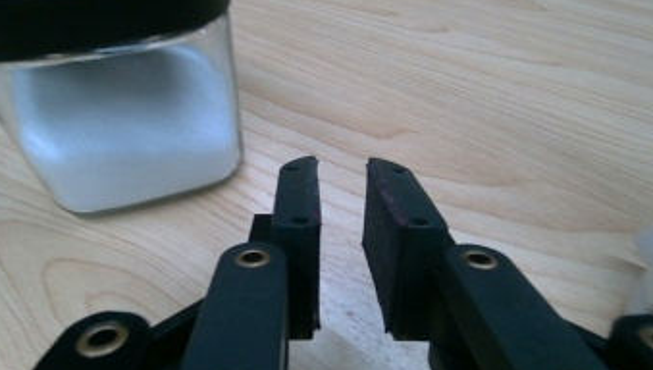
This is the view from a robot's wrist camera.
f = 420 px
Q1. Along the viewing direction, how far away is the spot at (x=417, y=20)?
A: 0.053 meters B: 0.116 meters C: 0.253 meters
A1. C

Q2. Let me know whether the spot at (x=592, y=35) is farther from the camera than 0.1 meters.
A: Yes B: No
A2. A

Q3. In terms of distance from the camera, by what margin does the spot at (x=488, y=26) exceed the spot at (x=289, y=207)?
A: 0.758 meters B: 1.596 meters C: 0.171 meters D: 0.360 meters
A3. C

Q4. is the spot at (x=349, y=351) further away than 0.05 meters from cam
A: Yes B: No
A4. A

